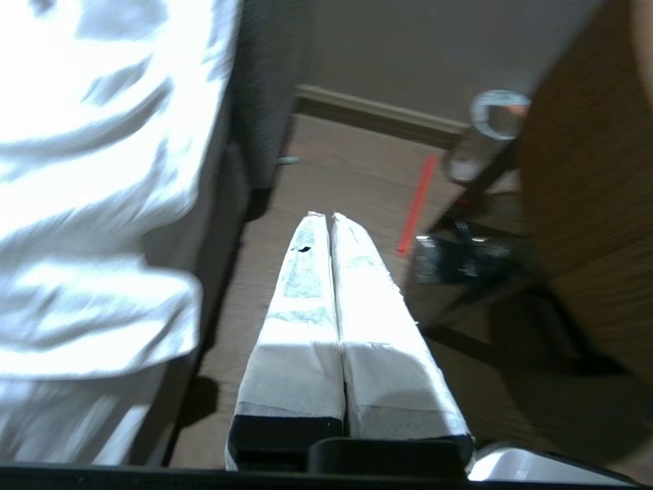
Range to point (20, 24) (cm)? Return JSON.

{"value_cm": 22.6}

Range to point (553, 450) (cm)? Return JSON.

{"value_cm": 77.5}

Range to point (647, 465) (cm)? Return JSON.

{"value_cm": 78.1}

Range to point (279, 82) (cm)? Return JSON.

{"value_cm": 57.6}

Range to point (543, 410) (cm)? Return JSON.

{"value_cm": 80.0}

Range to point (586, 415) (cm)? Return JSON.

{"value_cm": 80.3}

